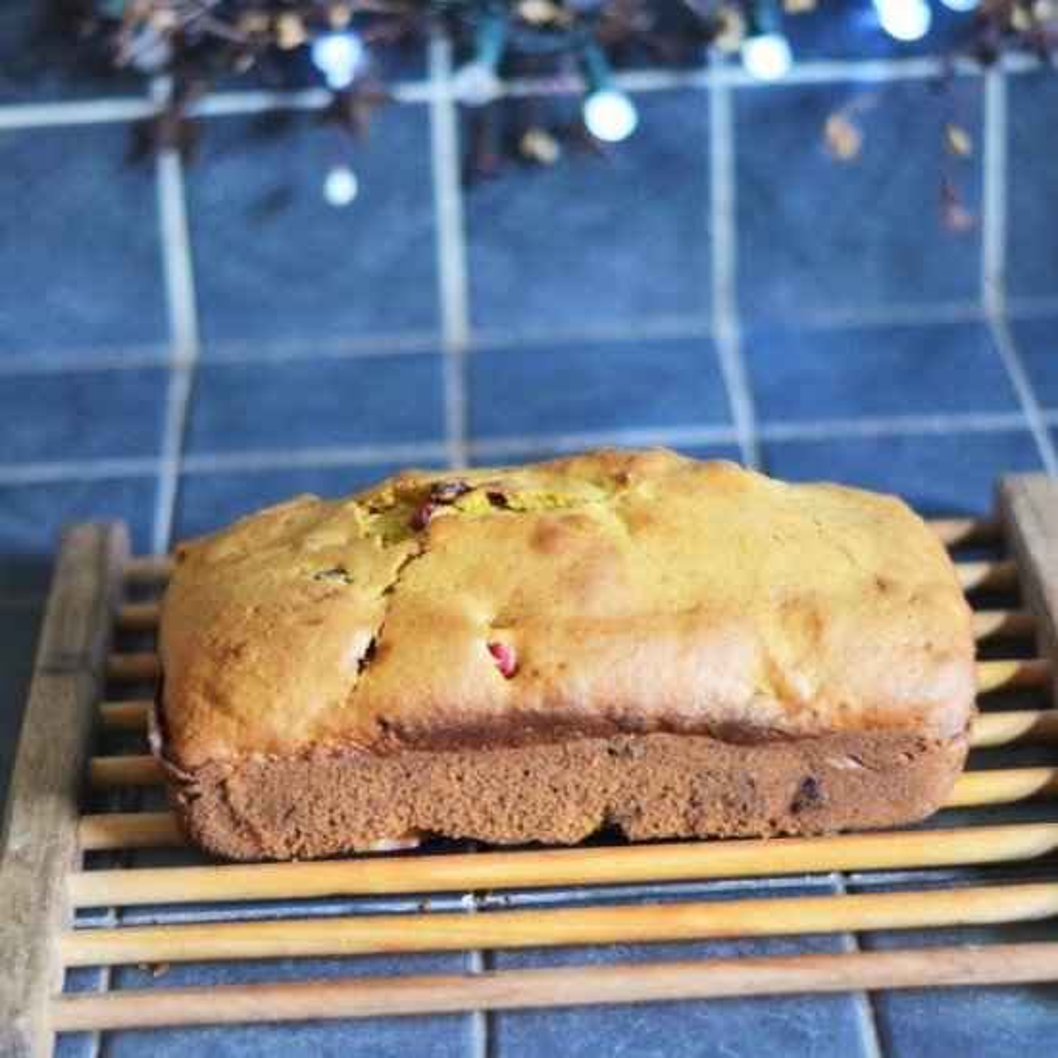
Q: Say the depth of the loaf of bread located at (x=562, y=658).
A: 77.6 cm
Q: Say the depth of point (x=408, y=566).
A: 80.4 cm
Q: Say the depth of the string light located at (x=604, y=100).
A: 98.1 cm
Q: Say the depth of point (x=549, y=558).
A: 79.9 cm
